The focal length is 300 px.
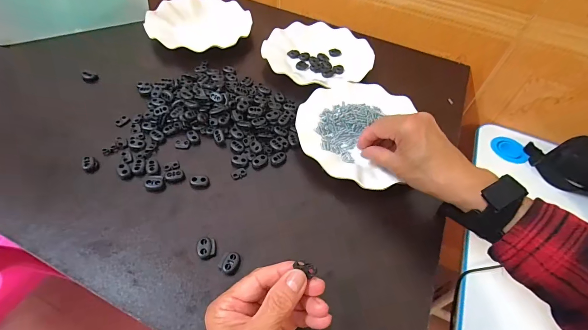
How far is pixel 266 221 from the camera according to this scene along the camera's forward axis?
33.4cm

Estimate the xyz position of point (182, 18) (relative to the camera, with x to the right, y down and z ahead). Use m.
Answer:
(-0.210, -0.277, 0.558)

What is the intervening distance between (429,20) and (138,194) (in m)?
0.57

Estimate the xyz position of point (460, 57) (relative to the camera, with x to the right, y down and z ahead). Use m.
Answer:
(0.320, -0.205, 0.567)

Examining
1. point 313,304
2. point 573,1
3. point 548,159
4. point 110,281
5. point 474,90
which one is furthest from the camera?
point 474,90

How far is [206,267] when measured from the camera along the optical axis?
0.29 metres

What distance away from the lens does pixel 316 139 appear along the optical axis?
0.39 m

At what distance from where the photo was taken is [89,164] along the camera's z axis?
13.63 inches

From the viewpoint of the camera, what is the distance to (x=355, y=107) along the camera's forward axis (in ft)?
1.41

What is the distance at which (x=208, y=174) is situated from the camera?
14.10 inches

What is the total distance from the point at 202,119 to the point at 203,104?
25 millimetres

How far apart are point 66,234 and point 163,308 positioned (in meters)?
0.13

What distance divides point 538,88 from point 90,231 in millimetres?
745

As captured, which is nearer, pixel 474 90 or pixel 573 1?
pixel 573 1

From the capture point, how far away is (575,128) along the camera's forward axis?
66.8 centimetres

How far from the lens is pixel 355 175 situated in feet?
1.15

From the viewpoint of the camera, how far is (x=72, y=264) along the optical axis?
0.922 feet

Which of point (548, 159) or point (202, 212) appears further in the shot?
point (548, 159)

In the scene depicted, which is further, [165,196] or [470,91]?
[470,91]

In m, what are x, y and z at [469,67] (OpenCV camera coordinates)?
(0.335, -0.185, 0.562)

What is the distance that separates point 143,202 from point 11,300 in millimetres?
447

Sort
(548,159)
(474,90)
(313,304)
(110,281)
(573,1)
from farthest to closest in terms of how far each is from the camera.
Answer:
(474,90), (548,159), (573,1), (110,281), (313,304)

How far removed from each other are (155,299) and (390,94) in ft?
1.31
